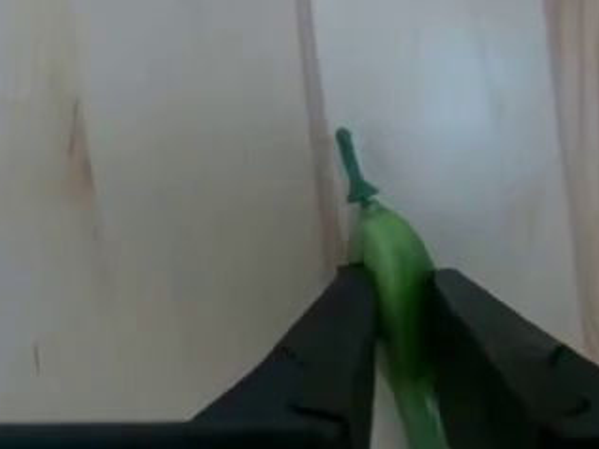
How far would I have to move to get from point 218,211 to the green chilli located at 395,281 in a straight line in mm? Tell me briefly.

Roughly 35 millimetres.

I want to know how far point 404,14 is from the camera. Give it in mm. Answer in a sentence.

I'd estimate 110 millimetres.

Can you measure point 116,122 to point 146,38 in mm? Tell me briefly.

Straight line: 16 millimetres.

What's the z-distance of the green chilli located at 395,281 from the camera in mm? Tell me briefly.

103 millimetres or so.

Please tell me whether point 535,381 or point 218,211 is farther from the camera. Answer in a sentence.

It would be point 218,211.

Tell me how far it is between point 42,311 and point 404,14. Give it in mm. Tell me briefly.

About 86 millimetres.

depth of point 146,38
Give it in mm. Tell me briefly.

About 112 millimetres.

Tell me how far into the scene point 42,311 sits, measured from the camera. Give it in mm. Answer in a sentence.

The camera is 116 millimetres from point 42,311.

